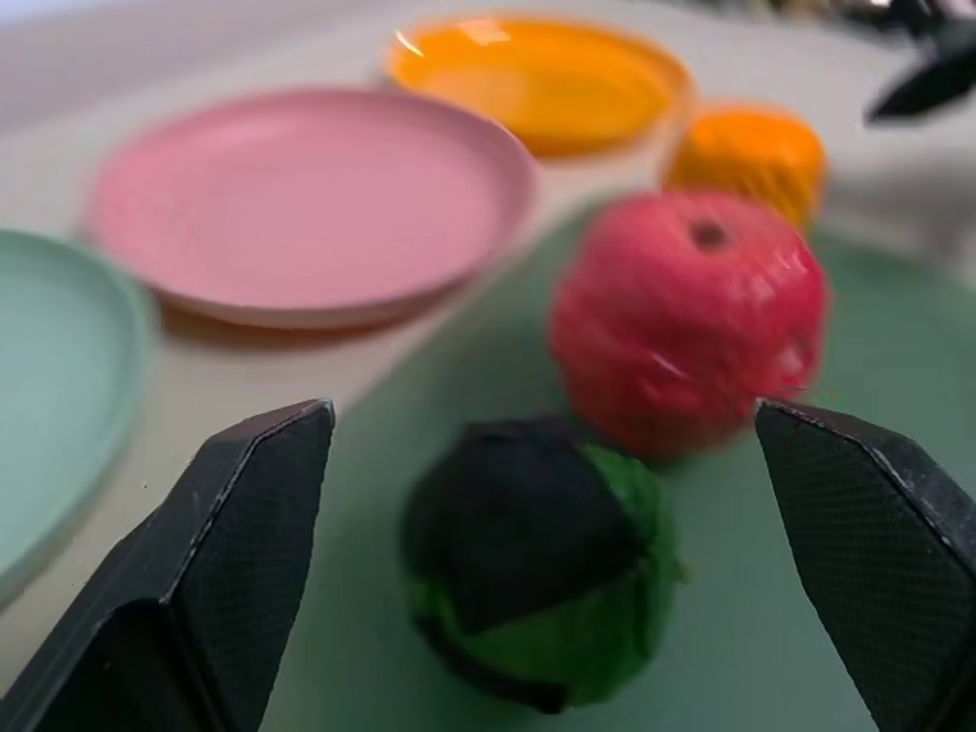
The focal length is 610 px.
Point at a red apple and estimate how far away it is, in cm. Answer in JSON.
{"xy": [693, 301], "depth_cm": 14.8}
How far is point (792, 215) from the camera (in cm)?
24.1
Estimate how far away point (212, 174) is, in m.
0.297
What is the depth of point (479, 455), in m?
0.123
